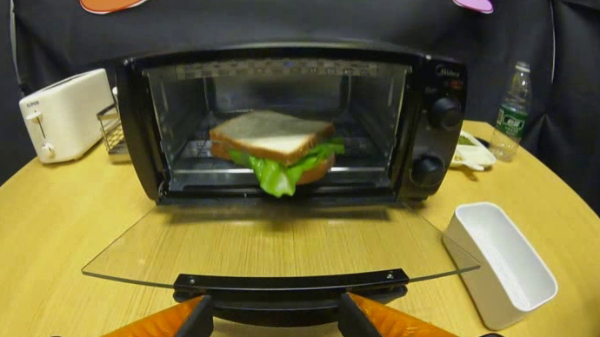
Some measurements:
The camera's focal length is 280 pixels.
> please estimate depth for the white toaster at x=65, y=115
326 mm
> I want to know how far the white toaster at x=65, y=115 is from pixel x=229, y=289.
432 mm
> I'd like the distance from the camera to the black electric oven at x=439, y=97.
217 mm
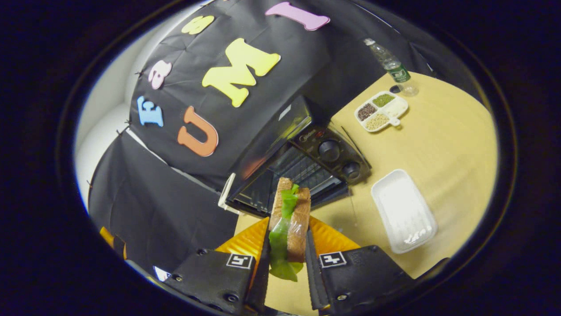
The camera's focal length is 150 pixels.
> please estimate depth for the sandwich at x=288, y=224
105 mm
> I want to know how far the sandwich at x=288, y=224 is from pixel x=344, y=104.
633 mm
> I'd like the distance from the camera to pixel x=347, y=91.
518 mm
